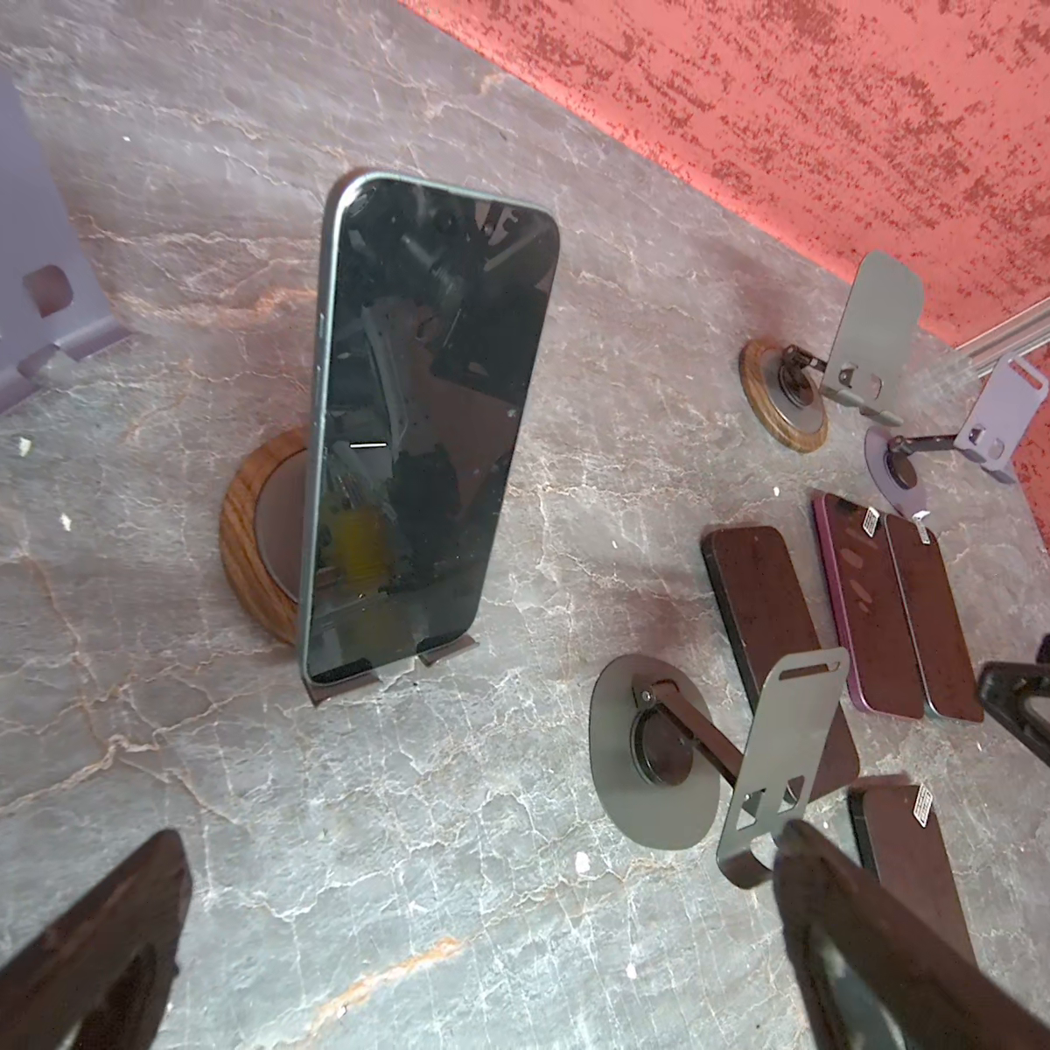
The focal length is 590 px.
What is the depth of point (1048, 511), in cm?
68.8
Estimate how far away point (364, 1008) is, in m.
0.20
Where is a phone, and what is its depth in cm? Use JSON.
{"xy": [420, 426], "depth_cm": 17.3}
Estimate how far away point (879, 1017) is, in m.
0.07
